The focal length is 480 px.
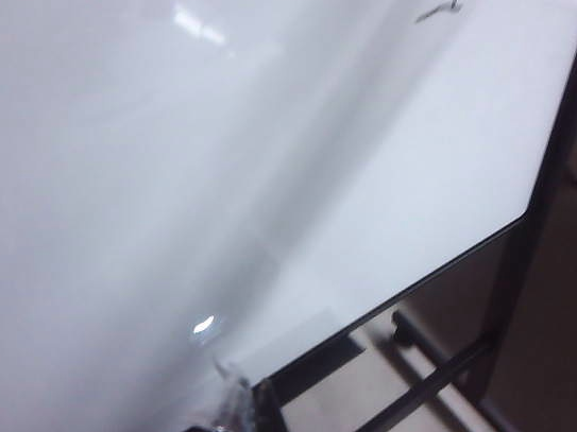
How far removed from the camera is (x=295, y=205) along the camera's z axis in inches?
16.34

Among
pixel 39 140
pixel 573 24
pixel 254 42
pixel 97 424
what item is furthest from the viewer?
pixel 573 24

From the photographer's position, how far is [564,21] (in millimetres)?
471

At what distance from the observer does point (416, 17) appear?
0.37m

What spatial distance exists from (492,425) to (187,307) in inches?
36.18

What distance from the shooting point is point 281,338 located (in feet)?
1.69

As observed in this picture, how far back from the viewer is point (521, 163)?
59.0cm

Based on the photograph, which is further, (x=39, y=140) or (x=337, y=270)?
(x=337, y=270)

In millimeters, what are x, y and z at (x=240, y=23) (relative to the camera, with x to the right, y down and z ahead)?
(-29, -119, 296)

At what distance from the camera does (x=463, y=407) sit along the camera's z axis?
113.5cm

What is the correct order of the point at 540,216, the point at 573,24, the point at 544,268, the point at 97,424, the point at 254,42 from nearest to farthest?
1. the point at 254,42
2. the point at 97,424
3. the point at 573,24
4. the point at 540,216
5. the point at 544,268

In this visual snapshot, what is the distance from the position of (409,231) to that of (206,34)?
334 millimetres

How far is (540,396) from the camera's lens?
115.6cm

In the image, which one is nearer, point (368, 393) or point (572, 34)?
point (572, 34)

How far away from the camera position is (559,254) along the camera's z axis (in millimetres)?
1445

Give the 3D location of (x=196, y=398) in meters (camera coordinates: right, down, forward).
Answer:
(-0.092, 0.183, 0.491)

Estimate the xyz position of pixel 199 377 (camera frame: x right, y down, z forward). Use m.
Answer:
(-0.086, 0.156, 0.474)

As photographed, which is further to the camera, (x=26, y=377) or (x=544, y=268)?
(x=544, y=268)

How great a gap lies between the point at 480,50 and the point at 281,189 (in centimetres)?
22.2

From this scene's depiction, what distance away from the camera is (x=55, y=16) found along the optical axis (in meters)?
0.24

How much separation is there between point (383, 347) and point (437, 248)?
2.519 ft

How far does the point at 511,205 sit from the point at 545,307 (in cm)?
84.0

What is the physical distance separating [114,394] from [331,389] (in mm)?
896
